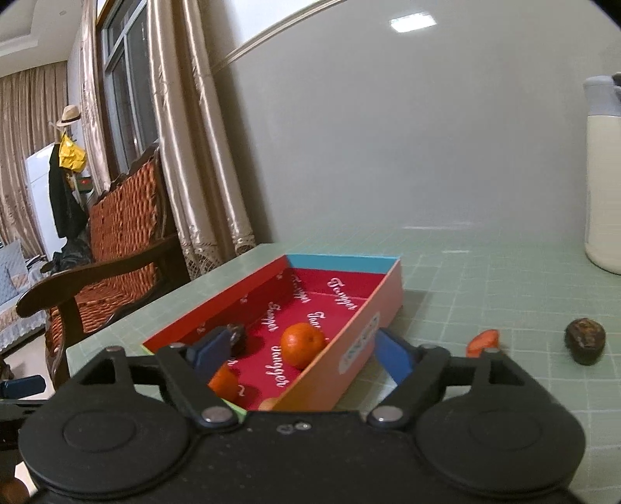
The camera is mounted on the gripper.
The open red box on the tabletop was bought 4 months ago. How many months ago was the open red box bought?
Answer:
The open red box was bought 4 months ago.
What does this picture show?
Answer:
It shows a robot gripper facing a tiled tabletop with an open red box and a few small items on it, in a room with beige curtains.
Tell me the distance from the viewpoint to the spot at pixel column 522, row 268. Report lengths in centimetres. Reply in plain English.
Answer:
The range from the camera to the spot at pixel column 522, row 268 is 32.2 centimetres.
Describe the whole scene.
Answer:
A black gripper with blue pads is in front of a pale green tiled surface that holds an open red box with a few items inside. A small orange-red item and a dark round item lie to the right of the box, near a pale container at the edge. Behind them are a plain grey wall, shiny beige curtains, a window and a wooden bench with a reddish-brown woven-looking back.
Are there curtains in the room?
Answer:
Yes, there are.
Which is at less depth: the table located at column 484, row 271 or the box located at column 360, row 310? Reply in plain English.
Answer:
The nearer to the camera, of the table located at column 484, row 271 and the box located at column 360, row 310, is the box.
